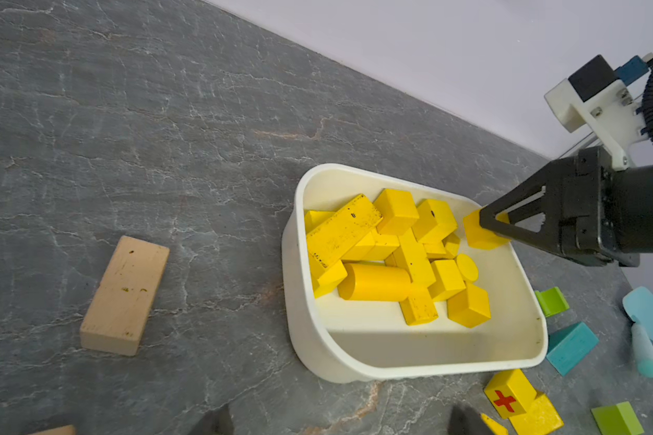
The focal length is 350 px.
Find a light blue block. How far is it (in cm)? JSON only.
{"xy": [573, 341], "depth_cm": 40.7}
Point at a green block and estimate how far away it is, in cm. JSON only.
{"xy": [618, 423], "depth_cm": 37.6}
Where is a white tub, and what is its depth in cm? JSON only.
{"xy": [354, 341], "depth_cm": 29.5}
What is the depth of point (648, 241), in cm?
22.2
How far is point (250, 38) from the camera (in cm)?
45.2
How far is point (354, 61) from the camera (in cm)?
55.4
